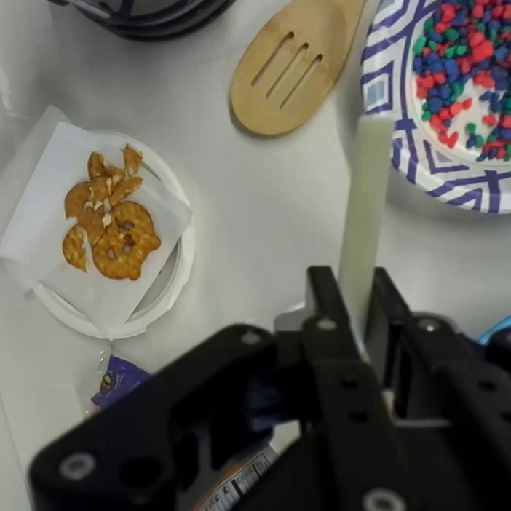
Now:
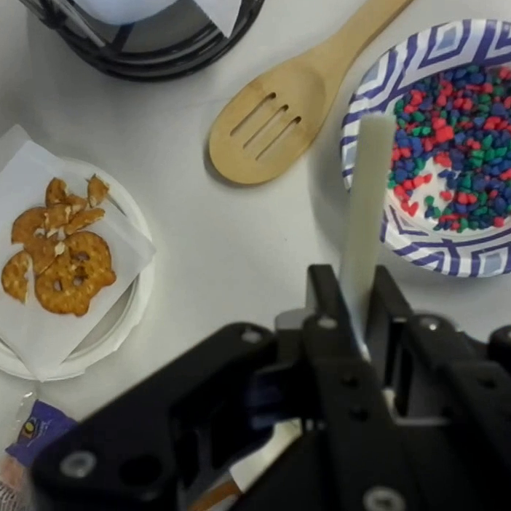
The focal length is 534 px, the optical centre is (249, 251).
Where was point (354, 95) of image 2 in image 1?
[372, 25]
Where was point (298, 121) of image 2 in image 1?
[319, 60]
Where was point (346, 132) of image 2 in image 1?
[365, 68]
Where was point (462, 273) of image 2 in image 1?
[503, 210]
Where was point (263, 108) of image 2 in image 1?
[282, 50]
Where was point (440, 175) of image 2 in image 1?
[482, 98]
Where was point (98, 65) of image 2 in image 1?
[116, 31]
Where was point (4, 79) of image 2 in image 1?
[36, 59]
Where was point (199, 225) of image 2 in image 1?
[232, 181]
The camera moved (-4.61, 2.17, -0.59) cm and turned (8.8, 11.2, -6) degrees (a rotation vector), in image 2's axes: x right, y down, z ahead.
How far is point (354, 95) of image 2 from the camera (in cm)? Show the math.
Match in image 1: (372, 25)
Lens distortion: small
Without the rotation = (372, 25) rotated by (-8.8, -11.2, 6) degrees = (279, 129)
Shift in x = 279 − 354 = -75 px
Pixels from centre = 279 − 249 = 30 px
Depth = (focal length × move right − pixels from centre × move ahead) / shift = (534 × (-4.61) − 30 × (-0.59)) / (-75) = (-2461.74 − (-17.7)) / (-75) = -2444.04 / (-75) = 32.6 cm
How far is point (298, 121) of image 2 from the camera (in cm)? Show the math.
Match in image 1: (319, 60)
Lens distortion: small
Without the rotation = (319, 60) rotated by (-8.8, -11.2, 6) degrees = (228, 152)
Shift in x = 228 − 298 = -70 px
Pixels from centre = 228 − 249 = -21 px
Depth = (focal length × move right − pixels from centre × move ahead) / shift = (534 × (-4.61) − (-21) × (-0.59)) / (-70) = (-2461.74 − 12.39) / (-70) = -2474.13 / (-70) = 35.3 cm
